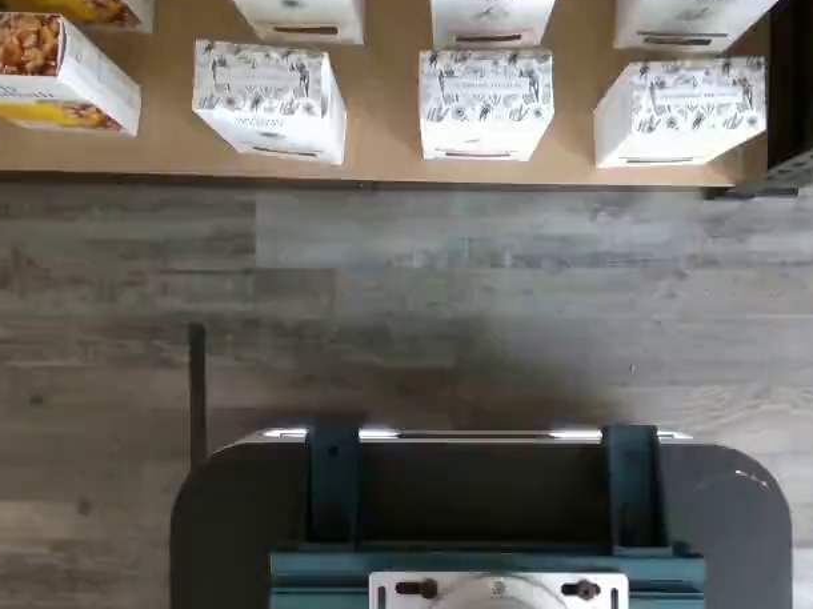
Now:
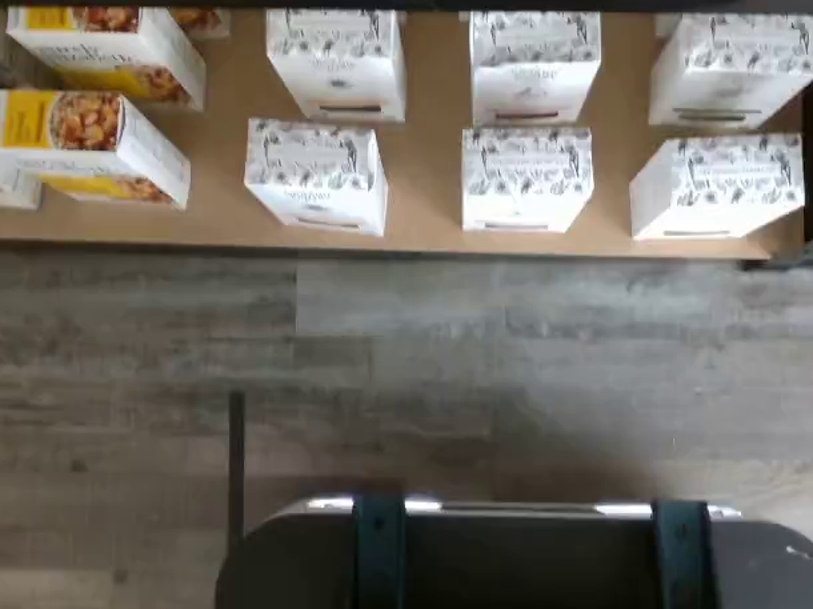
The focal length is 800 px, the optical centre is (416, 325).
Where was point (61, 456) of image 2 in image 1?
[20, 390]
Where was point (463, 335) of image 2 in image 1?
[425, 265]
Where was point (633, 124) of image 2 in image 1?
[597, 48]
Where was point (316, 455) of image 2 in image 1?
[279, 387]
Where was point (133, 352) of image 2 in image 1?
[89, 285]
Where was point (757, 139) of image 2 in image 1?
[720, 62]
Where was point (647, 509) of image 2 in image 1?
[597, 434]
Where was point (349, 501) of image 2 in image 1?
[303, 430]
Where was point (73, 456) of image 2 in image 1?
[32, 389]
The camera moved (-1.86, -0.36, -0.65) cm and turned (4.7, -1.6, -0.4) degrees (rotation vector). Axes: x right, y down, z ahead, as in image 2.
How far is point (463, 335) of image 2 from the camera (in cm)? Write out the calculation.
In image 1: (425, 265)
Lens distortion: small
Corrected for the turn = (425, 265) rotated by (-4.7, 1.6, 0.4) degrees = (448, 331)
Disparity in x = 448 - 463 = -15 px
Pixels from centre = 448 - 416 = 32 px
Depth = (focal length * move right - pixels from centre * move ahead) / disparity = (800 * (-1.86) - 32 * (-0.65)) / (-15) = (-1488 - (-20.8)) / (-15) = -1467.2 / (-15) = 97.8 cm
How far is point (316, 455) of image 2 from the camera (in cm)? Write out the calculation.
In image 1: (279, 387)
Lens distortion: small
Corrected for the turn = (279, 387) rotated by (-4.7, 1.6, 0.4) degrees = (300, 452)
Disparity in x = 300 - 316 = -16 px
Pixels from centre = 300 - 416 = -116 px
Depth = (focal length * move right - pixels from centre * move ahead) / disparity = (800 * (-1.86) - (-116) * (-0.65)) / (-16) = (-1488 - 75.4) / (-16) = -1563.4 / (-16) = 97.7 cm
